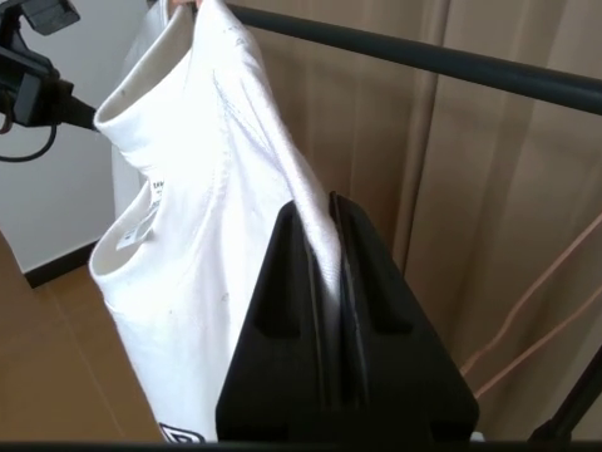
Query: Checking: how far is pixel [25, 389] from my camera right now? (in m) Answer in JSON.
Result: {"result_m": 1.320}
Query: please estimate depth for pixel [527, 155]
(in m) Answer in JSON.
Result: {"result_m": 0.686}
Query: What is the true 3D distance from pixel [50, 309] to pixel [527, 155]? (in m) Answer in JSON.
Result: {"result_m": 1.714}
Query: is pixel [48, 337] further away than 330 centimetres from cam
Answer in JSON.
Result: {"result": false}
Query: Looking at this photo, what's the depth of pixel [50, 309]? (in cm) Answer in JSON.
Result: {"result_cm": 158.2}
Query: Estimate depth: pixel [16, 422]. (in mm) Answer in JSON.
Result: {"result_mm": 1235}
